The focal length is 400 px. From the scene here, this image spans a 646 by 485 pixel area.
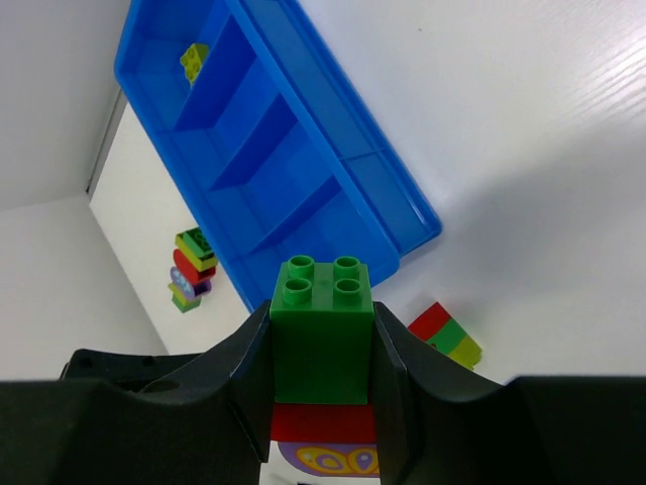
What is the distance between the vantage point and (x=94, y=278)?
856 millimetres

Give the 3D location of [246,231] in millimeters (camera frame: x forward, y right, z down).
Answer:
(440, -92, -17)

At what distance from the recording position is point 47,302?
2.586ft

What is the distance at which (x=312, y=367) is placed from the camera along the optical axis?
12.8cm

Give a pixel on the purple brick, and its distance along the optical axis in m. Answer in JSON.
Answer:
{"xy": [325, 462], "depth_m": 0.143}

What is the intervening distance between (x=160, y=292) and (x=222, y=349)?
0.70m

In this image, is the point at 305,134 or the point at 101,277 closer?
the point at 305,134

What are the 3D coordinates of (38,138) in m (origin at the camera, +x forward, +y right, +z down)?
(0.662, -0.492, -0.183)

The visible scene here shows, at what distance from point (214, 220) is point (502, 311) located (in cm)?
29.2

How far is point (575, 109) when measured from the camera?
25.3 cm

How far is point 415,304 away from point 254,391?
30.6cm

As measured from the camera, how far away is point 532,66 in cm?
26.0

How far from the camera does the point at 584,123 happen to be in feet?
0.83

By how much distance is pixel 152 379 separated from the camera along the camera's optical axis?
0.22 m

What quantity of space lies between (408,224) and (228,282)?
34.6cm

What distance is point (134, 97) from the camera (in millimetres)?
429

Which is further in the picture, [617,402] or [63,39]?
[63,39]

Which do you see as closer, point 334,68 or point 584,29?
point 584,29
